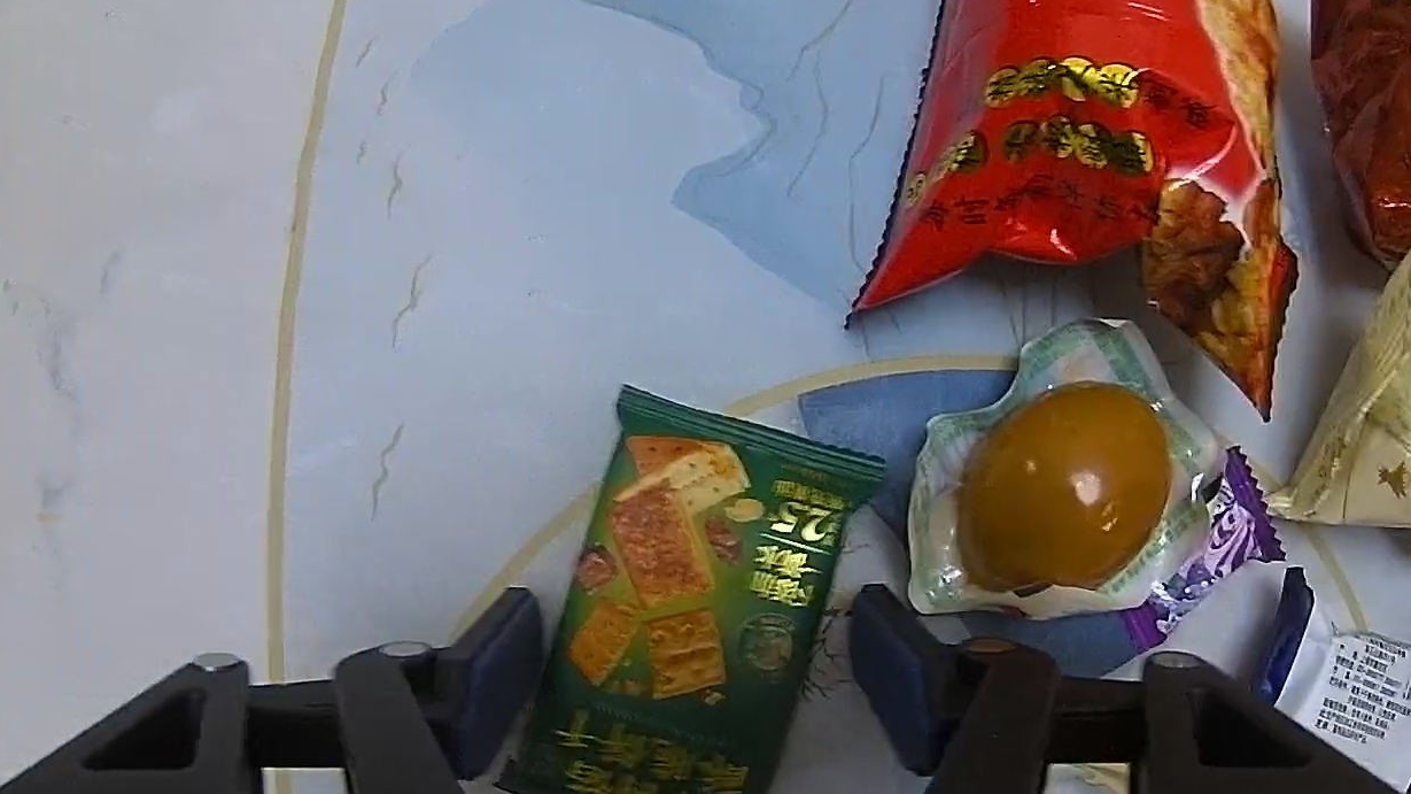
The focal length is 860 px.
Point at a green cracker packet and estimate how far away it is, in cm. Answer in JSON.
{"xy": [682, 649], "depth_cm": 15.4}
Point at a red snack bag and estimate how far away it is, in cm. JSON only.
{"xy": [1096, 94], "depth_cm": 12.7}
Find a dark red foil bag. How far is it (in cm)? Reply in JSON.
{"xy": [1390, 105], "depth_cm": 14.0}
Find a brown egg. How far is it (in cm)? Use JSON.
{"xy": [1064, 488], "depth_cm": 14.3}
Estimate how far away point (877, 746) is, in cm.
16.2
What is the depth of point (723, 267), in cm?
18.2
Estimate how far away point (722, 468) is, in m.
0.162
